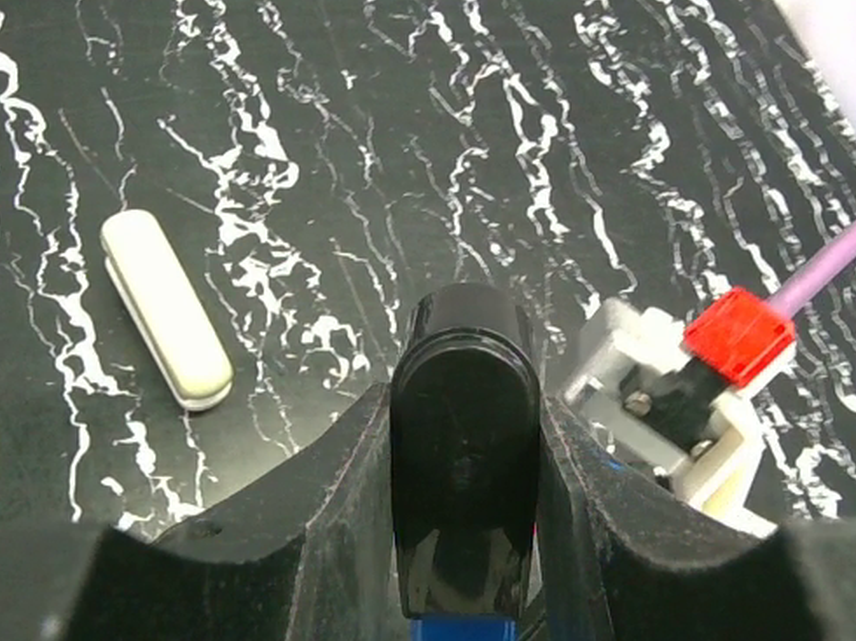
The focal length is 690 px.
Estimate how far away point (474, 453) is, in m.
0.125
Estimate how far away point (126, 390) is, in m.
0.365
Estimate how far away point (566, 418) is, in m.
0.124
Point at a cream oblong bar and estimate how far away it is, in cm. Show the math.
Location: (147, 275)
Edges: (136, 324), (194, 294)
Span in pixels = sqrt((194 - 136)^2 + (324 - 294)^2) = 65 px
True span ≈ 3.3 cm
Depth = focal length * true span / span in pixels = 690 * 3.3 / 65 = 35.0 cm
